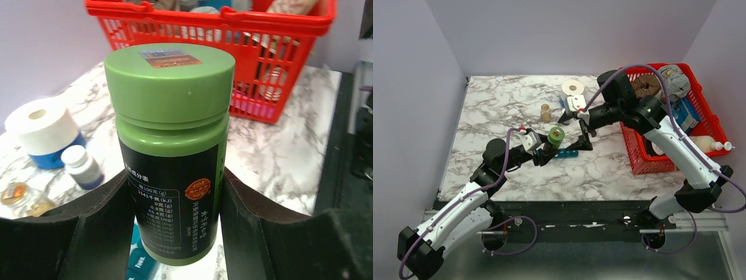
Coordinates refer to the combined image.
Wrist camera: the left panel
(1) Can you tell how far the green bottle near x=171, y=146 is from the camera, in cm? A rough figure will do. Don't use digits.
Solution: eight centimetres
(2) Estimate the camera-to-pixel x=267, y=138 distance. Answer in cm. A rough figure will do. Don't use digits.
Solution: forty-nine centimetres
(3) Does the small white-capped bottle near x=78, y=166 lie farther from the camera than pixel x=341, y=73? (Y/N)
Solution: N
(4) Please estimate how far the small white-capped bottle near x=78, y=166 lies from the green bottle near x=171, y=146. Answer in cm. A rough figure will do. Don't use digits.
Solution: thirty-six centimetres
